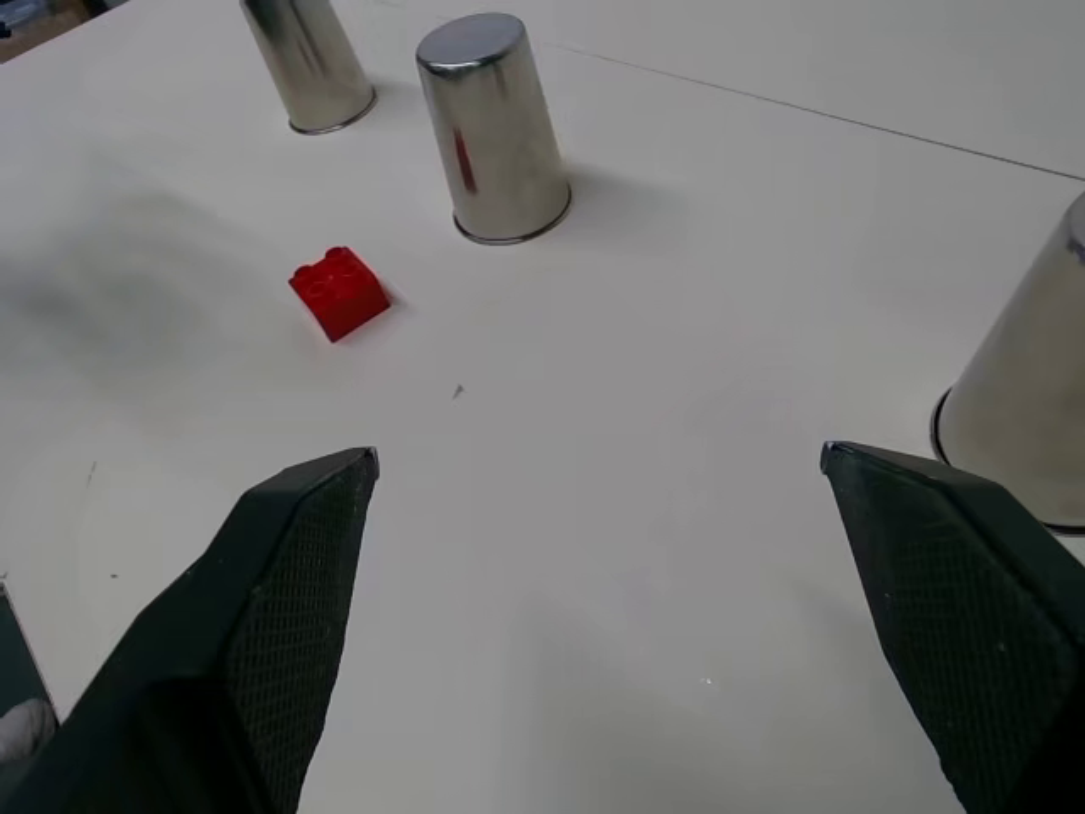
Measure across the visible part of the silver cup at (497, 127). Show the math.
Physical size ~ 4.9 cm
Edge pixels: (437, 143), (549, 115)
Size in pixels = sqrt((549 - 437)**2 + (143 - 115)**2) = 115 px
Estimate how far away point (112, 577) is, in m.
0.238
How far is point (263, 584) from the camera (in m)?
0.063
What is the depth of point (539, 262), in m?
0.298
